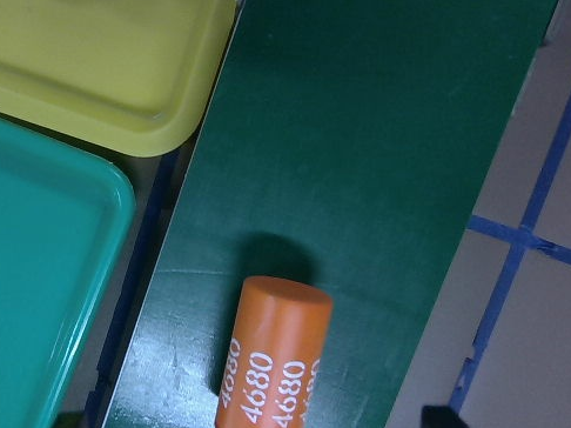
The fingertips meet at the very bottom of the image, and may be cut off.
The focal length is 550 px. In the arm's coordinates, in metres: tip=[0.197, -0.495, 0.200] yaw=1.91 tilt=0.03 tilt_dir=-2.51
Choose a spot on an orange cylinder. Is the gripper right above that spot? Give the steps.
Orange cylinder: pixel (282, 313)
Where the gripper would land: (238, 326)
Gap right in the image ≈ 0.020 m
Gap up in the image ≈ 0.009 m
Image right, in the arm's axes = (cos(yaw), sin(yaw)) = (cos(1.91), sin(1.91)) = (-0.333, 0.943)
Image up, in the arm's axes = (-sin(yaw), cos(yaw)) = (-0.943, -0.333)
Move = gap right * image right + gap up * image up = 0.020 * (-0.333, 0.943) + 0.009 * (-0.943, -0.333) = (-0.015, 0.016) m
Goal = tip + move = (0.197, -0.495) + (-0.015, 0.016) = (0.182, -0.479) m
Distance to move = sqrt((-0.015)^2 + 0.016^2) = 0.022 m
Lined up (within 0.02 m)? 0.022 >= 0.02, so no
